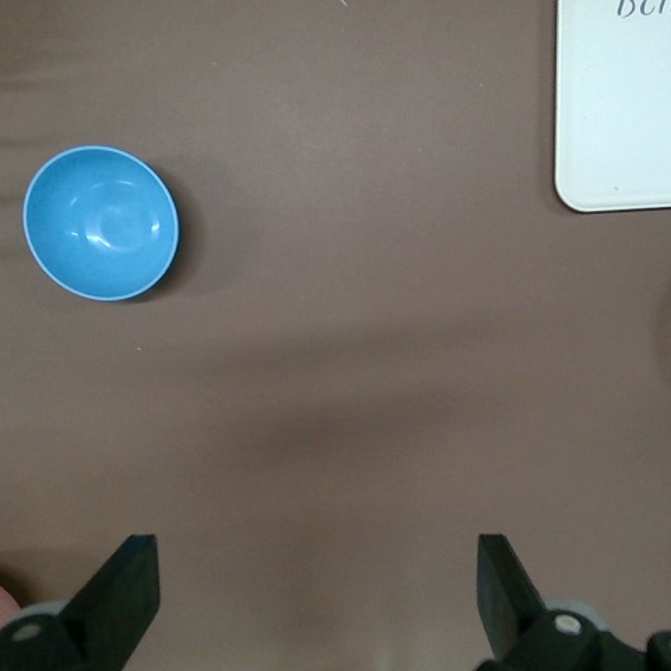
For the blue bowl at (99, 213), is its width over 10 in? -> No.
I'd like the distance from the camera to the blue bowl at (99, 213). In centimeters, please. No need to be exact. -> Its depth is about 52 cm.
